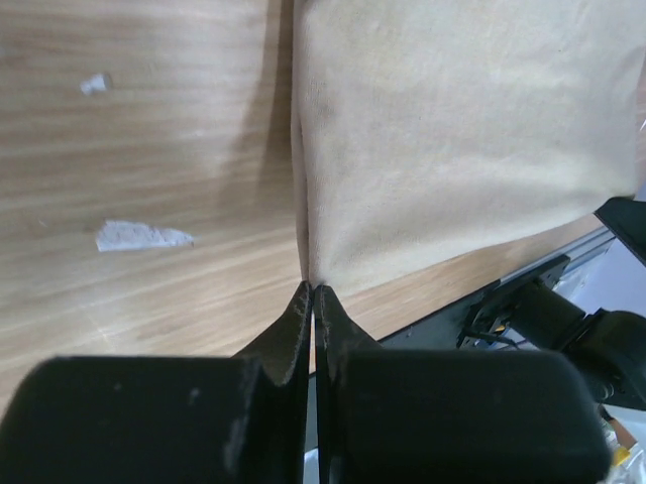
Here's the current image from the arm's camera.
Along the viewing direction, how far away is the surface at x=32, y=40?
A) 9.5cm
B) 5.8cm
A)
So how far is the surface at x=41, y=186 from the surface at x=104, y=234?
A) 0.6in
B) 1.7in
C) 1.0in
C)
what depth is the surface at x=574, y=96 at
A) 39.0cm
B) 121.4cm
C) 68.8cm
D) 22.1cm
D)
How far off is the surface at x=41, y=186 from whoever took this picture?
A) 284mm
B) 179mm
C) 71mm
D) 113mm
D)
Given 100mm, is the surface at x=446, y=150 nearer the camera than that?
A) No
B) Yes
A)
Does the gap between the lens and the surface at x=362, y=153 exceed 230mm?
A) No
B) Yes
A)
